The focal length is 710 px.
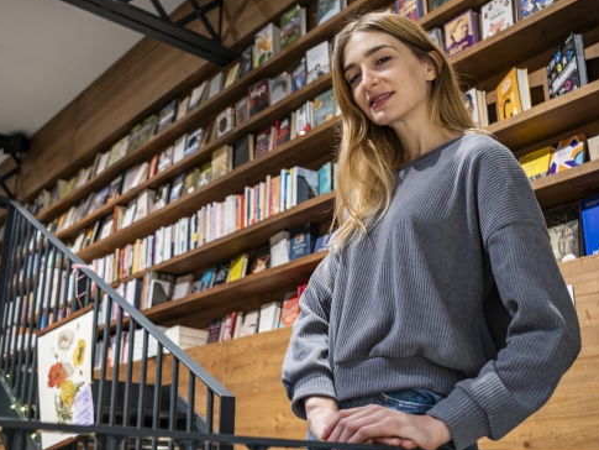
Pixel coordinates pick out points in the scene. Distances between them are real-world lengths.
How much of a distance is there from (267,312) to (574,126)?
1.65m

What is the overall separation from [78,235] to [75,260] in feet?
8.49

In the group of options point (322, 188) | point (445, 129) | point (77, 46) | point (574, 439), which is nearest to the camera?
point (445, 129)

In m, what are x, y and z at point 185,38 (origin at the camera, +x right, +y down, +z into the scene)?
(-0.67, -1.10, 4.13)

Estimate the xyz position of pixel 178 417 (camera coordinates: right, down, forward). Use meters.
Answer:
(-0.56, 0.88, 3.22)

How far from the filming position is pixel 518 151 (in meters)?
2.68

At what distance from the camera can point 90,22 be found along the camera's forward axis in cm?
514

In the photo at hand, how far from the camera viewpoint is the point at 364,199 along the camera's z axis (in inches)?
45.6

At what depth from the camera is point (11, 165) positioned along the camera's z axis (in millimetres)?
7154

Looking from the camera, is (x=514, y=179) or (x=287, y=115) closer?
(x=514, y=179)

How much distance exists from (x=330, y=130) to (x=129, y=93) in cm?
256

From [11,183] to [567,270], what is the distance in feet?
20.5

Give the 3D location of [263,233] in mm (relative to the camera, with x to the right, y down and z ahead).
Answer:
(-179, 40, 3511)

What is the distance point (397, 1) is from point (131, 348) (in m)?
1.90

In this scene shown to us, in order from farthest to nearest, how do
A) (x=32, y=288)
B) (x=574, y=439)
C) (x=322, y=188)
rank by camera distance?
(x=32, y=288)
(x=322, y=188)
(x=574, y=439)

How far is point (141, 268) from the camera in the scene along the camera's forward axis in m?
4.39

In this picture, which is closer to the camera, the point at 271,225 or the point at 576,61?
the point at 576,61

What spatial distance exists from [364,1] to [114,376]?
6.54ft

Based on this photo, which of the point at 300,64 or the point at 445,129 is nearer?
the point at 445,129

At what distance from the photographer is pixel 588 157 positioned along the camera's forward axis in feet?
7.87

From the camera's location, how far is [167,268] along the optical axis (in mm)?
4143

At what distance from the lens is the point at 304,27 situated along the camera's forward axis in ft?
12.2

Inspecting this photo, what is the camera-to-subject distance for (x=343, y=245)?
1.15m
